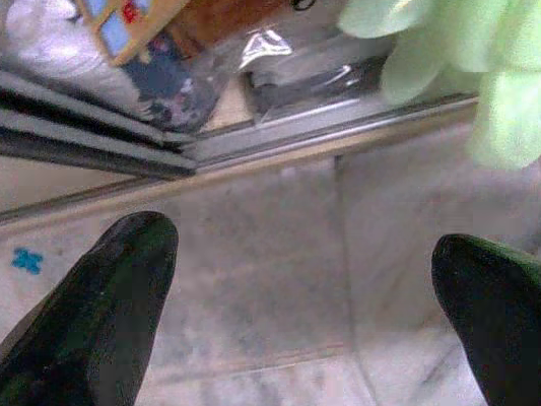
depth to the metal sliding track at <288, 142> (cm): 55
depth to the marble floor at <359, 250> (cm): 62
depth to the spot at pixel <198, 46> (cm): 37
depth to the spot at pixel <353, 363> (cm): 63
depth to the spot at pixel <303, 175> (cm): 63
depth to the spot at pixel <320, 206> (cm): 63
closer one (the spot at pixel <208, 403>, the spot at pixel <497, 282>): spot at pixel <497, 282>
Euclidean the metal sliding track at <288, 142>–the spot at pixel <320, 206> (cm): 13
